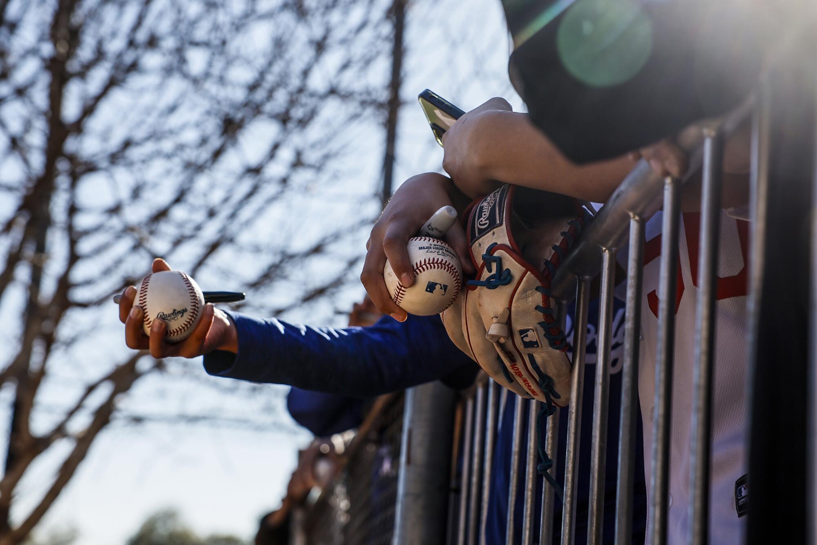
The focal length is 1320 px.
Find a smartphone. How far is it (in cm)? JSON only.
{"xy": [438, 113], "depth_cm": 135.7}
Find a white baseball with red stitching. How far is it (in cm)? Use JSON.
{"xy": [427, 277], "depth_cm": 120.2}
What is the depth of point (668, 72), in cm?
92.0
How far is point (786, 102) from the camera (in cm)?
84.0
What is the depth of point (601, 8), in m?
0.97
